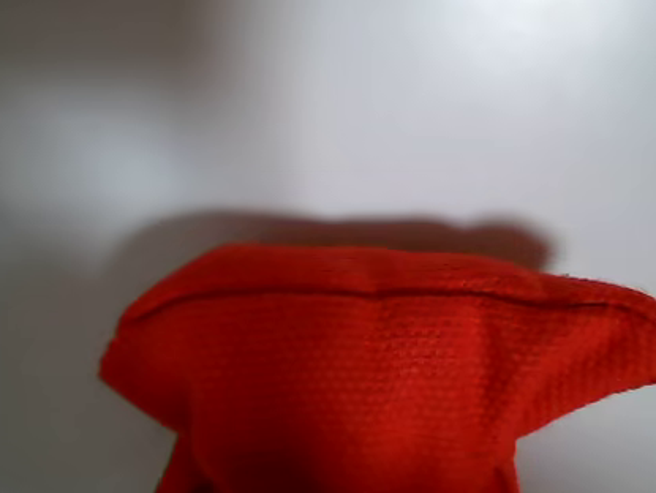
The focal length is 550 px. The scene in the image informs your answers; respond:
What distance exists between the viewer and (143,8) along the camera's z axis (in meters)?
0.088

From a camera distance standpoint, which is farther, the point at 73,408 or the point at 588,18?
the point at 73,408

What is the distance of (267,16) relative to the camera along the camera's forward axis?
0.287 feet

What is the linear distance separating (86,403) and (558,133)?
11.8cm

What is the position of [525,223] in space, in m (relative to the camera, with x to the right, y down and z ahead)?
(0.039, -0.004, 0.106)

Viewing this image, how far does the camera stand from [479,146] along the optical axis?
0.098m

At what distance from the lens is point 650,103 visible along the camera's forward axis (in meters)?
0.093

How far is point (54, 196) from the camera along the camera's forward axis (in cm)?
10.6

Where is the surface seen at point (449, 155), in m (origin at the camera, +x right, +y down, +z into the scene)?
(0.022, -0.017, 0.099)

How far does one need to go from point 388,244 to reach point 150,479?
0.088 metres

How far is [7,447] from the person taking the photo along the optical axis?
0.459 feet

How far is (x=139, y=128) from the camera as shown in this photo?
9.8cm

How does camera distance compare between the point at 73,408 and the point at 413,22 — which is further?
the point at 73,408

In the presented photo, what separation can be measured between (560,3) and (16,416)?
0.144 metres

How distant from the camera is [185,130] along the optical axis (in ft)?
0.321
